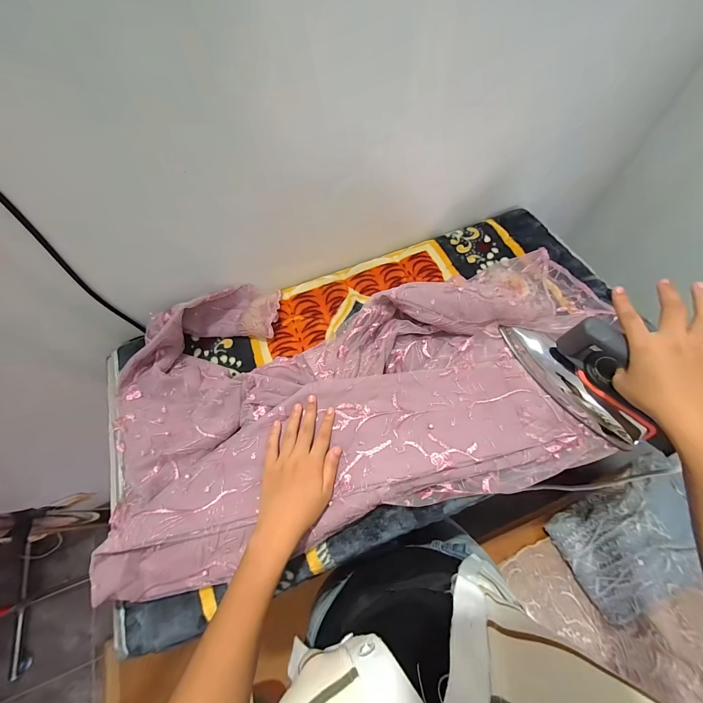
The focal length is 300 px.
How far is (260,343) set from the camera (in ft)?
1.576

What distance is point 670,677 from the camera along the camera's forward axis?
59.5 cm

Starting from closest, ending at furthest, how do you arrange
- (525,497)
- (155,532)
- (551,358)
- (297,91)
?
(155,532), (551,358), (297,91), (525,497)

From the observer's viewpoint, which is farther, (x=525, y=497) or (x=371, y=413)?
(x=525, y=497)

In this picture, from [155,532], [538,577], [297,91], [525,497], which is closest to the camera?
[155,532]

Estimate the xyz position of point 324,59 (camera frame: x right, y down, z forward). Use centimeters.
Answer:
(-3.9, -42.4, 44.0)

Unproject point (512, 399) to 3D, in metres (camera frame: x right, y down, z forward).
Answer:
(0.208, 0.062, 0.391)

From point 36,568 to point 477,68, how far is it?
223.6cm

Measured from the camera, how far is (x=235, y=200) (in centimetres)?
45.6

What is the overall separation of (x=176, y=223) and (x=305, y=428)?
330mm

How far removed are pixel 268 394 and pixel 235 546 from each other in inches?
6.84

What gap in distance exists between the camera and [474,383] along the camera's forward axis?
0.399 m

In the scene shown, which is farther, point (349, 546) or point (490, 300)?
point (490, 300)

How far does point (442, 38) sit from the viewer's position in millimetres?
754

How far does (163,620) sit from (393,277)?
542mm

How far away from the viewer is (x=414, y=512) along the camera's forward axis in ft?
1.194

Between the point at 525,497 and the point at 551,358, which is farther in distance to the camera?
the point at 525,497

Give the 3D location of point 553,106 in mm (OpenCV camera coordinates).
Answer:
(450, -547, 674)

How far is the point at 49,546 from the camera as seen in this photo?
1.191m

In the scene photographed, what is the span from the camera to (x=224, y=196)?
1.462 feet

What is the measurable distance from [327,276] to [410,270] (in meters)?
0.147

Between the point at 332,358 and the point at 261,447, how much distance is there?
0.149 m

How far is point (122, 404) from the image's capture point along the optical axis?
39.8cm
